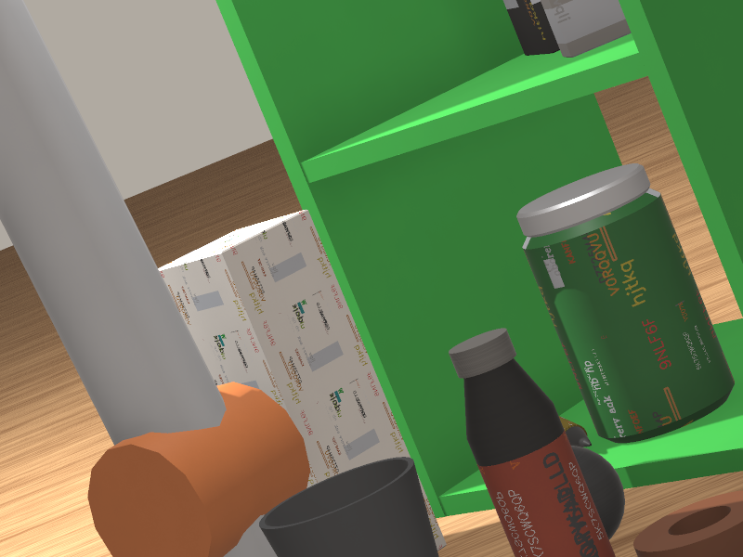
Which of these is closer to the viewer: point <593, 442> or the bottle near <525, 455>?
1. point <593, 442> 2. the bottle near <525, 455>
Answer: 2. the bottle near <525, 455>
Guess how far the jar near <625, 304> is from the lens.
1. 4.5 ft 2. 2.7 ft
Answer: 1. 4.5 ft
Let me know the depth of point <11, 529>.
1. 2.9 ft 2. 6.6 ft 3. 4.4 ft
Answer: 2. 6.6 ft
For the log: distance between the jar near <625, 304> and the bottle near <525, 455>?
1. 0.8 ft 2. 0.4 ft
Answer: 1. 0.8 ft
